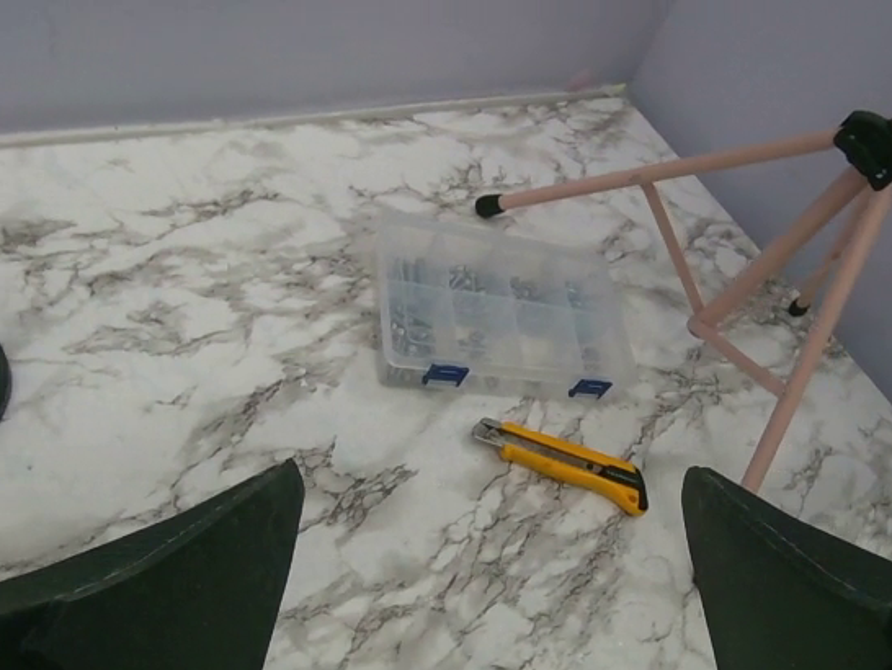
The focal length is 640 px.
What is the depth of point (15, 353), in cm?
36.2
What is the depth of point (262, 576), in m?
0.126
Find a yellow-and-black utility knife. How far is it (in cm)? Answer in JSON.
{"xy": [564, 461], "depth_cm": 47.1}
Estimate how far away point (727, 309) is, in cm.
54.4
